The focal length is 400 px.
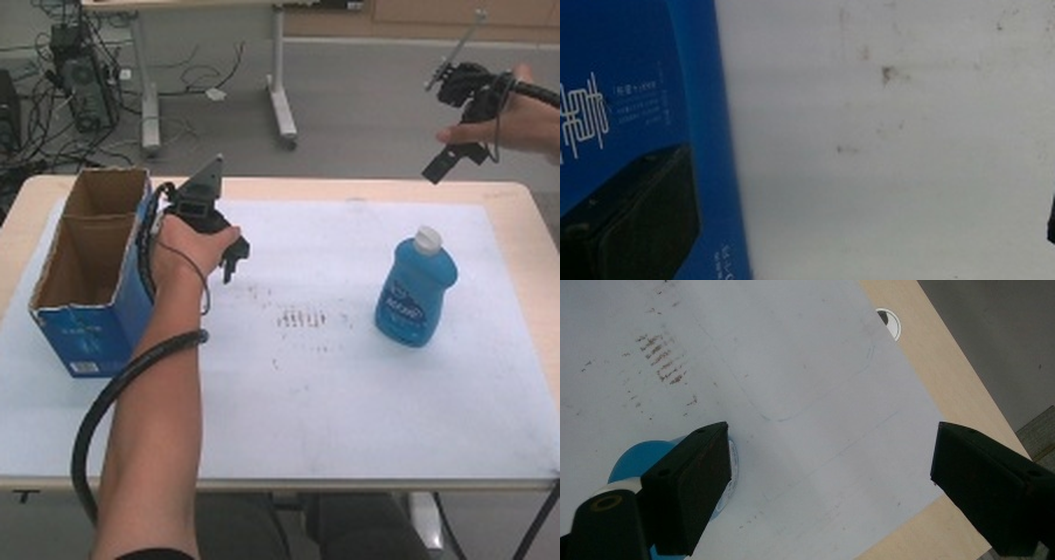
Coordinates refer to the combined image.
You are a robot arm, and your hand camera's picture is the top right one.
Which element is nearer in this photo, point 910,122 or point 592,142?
point 592,142

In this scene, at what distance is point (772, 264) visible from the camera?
0.22 m

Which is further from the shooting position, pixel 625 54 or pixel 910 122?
pixel 910 122

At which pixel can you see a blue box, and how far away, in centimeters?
(571,124), 10.0 centimeters

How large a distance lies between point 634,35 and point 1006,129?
6.20 inches

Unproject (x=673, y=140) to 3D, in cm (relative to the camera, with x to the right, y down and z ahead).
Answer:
(-4.8, 0.0, 14.6)

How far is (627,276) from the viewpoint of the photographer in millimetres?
68

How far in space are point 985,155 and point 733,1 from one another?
0.14 metres

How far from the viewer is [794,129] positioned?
198 millimetres

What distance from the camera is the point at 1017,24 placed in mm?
167

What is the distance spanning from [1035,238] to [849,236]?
0.09m

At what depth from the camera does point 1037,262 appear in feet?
0.64

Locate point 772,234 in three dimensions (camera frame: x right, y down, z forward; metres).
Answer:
(-0.018, 0.051, 0.216)

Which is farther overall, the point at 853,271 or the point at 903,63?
the point at 853,271

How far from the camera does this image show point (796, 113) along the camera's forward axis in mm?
196

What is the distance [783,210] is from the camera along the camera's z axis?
211 millimetres

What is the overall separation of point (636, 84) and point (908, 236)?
14.6 cm

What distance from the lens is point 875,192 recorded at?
199mm
